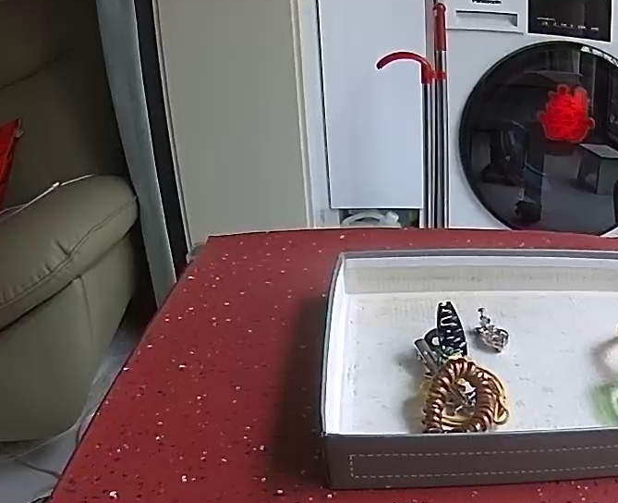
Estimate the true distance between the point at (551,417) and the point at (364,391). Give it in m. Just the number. 0.113
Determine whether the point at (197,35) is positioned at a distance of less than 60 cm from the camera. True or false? false
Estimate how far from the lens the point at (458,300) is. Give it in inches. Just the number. 16.8
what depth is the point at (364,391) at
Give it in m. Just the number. 0.335
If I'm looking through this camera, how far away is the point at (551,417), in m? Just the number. 0.292
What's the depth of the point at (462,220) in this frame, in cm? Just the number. 135.9
